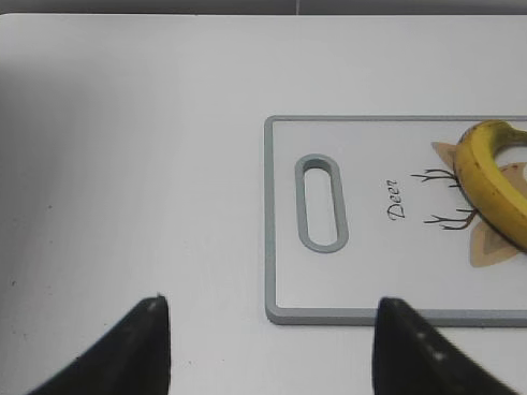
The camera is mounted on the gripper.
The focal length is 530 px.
Query: With the camera at the origin and axes x right, y down, z forward, what are the coordinates of the grey handle in millimeters?
Result: (45, -32, 493)
Query: how far is the banana from the camera along each axis (x right, y down, z forward)? give three numbers in millimeters.
Result: (191, 5, 423)
